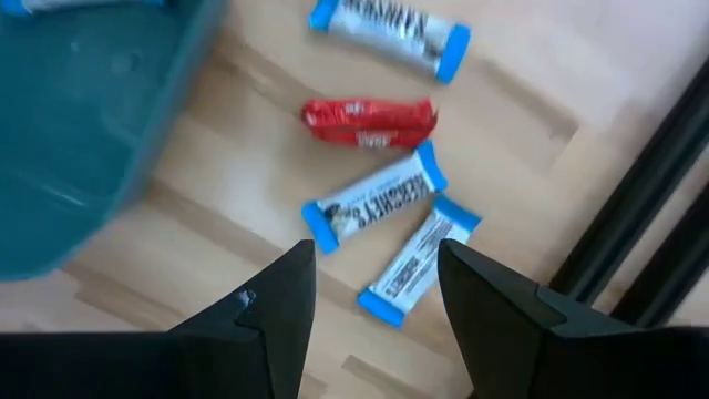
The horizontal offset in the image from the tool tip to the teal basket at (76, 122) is 18.1 centimeters to the left.
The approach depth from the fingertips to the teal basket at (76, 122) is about 12.5 centimeters.
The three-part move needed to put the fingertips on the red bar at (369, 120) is 0.1 centimeters to the left, 2.3 centimeters up and 11.8 centimeters forward.
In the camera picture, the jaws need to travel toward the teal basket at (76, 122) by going up.
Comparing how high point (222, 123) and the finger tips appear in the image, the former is higher.
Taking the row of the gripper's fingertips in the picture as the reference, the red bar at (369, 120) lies above it.
